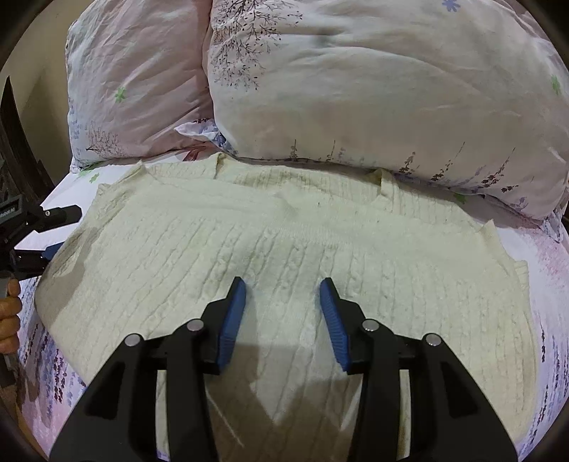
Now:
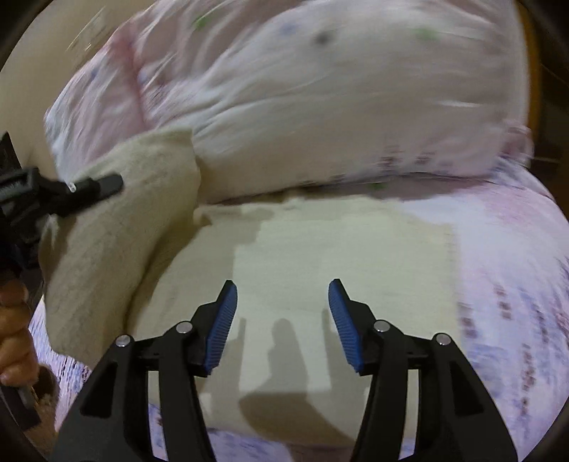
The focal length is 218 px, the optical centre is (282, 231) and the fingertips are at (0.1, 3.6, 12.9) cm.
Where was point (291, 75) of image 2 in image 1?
[449, 49]
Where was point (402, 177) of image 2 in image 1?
[480, 196]
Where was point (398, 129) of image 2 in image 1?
[512, 155]
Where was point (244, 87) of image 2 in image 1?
[386, 32]
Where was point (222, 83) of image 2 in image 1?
[352, 15]
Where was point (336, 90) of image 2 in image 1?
[486, 91]
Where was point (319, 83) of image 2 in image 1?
[472, 73]
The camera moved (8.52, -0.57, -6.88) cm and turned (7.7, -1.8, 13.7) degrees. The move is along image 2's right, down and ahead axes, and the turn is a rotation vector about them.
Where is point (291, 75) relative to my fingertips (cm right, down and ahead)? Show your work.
In image 1: (449, 49)
Lens distortion: too large to triangulate
Estimated depth ≈ 16.7 cm
Right of the camera ≈ 0.8 cm
Down from the camera ≈ -14.7 cm
Offset = (right, down, depth) - fingertips = (0.8, -14.7, 16.7) - (0.1, 3.6, 12.9) = (0.7, -18.3, 3.8) cm
Between the fingers? no
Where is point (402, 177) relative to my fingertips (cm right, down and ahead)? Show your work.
In image 1: (480, 196)
Lens distortion: too large to triangulate
Estimated depth ≈ 26.4 cm
Right of the camera ≈ 16.7 cm
Down from the camera ≈ -7.5 cm
Offset = (right, down, depth) - fingertips = (16.7, -7.5, 26.4) - (0.1, 3.6, 12.9) = (16.6, -11.1, 13.5) cm
Between the fingers? no
